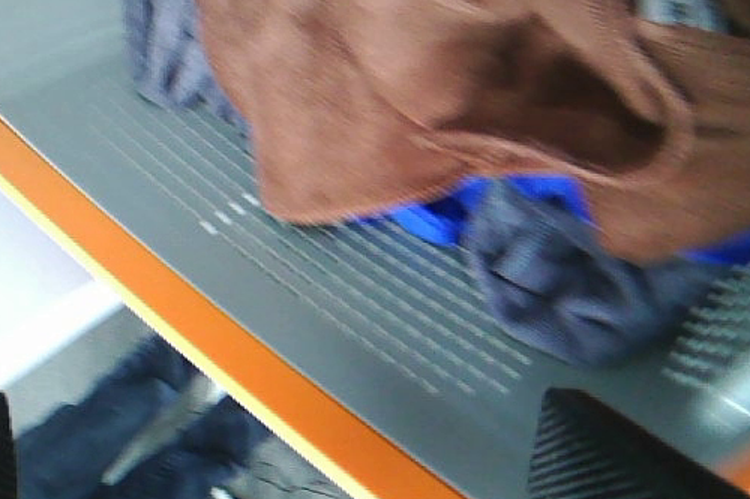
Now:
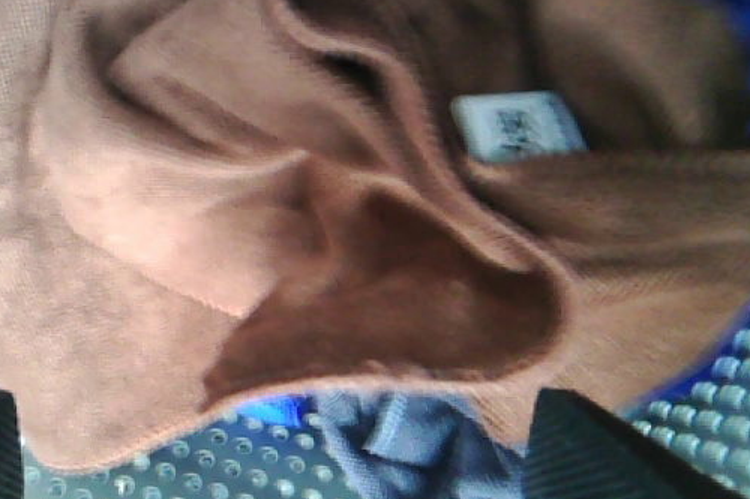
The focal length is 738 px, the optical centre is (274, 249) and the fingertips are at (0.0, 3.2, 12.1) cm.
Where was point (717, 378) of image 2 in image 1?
out of view
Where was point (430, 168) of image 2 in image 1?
[611, 17]
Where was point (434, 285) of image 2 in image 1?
[586, 116]
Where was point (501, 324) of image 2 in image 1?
[626, 145]
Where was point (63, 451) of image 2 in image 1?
[284, 201]
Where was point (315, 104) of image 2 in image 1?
out of view
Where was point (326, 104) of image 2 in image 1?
out of view
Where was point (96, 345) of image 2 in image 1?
[330, 131]
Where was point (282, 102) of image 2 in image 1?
out of view
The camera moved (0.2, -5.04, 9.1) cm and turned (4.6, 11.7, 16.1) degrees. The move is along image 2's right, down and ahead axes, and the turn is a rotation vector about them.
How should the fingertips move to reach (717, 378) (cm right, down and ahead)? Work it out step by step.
Match in image 1: out of view, so can't triangulate
Depth by eye ≈ 19.4 cm
Right of the camera = (x − centre x) × depth / focal length = (717 − 274) × 19.4 / 738 = 11.6 cm
Down from the camera = (y − centre y) × depth / focal length = (378 − 249) × 19.4 / 738 = 3.4 cm
From the fingertips = (right, down, depth) − fingertips = (11.6, 3.4, 19.4) − (0.0, 3.2, 12.1) = (11.6, 0.2, 7.3) cm
Between the fingers? no
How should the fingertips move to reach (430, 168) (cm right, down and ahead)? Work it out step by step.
Match in image 1: (611, 17)
Lens distortion: small
Corrected for the turn = (611, 17) rotated by (-4.6, -11.7, -16.1) degrees = (377, 35)
Disparity in y = 35 − 168 = -133 px
Pixels from centre = 35 − 249 = -214 px
Depth = (focal length × move down − pixels from centre × move ahead) / disparity = (738 × (-5.04) − (-214) × 9.1) / (-133) = (-3719.52 − (-1947.4)) / (-133) = -1772.12 / (-133) = 13.3 cm
Right of the camera = (x − centre x) × depth / focal length = (430 − 274) × 13.3 / 738 = 2.8 cm
Down from the camera = (y − centre y) × depth / focal length = (168 − 249) × 13.3 / 738 = -1.5 cm
From the fingertips = (right, down, depth) − fingertips = (2.8, -1.5, 13.3) − (0.0, 3.2, 12.1) = (2.8, -4.7, 1.2) cm
Between the fingers? no
